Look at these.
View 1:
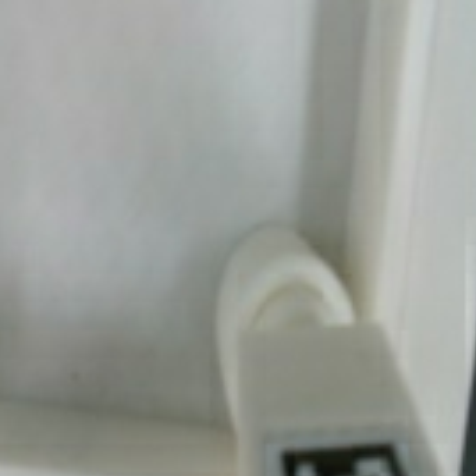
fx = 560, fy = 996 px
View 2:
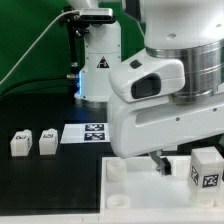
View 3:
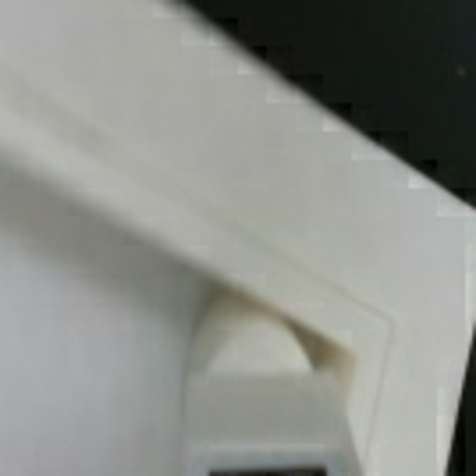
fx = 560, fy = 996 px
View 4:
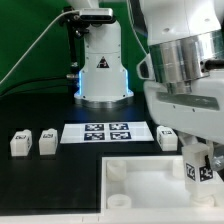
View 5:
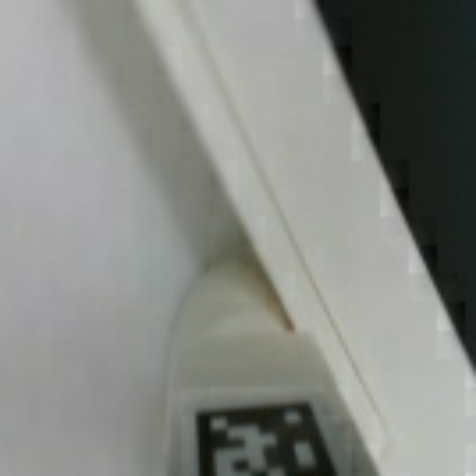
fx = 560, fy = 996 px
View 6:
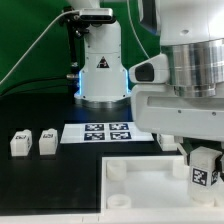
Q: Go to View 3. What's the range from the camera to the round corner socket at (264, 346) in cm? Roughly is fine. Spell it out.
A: Thirteen centimetres
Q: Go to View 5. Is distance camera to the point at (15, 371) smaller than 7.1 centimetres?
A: No
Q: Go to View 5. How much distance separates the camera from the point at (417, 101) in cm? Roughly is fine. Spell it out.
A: Fifteen centimetres
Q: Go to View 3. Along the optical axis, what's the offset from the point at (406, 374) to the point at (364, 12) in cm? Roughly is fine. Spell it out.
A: Two centimetres
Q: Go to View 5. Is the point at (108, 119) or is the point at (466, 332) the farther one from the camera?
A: The point at (466, 332)
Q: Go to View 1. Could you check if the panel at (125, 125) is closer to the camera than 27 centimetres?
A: Yes
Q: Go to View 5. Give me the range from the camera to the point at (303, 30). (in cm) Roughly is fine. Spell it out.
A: Eleven centimetres
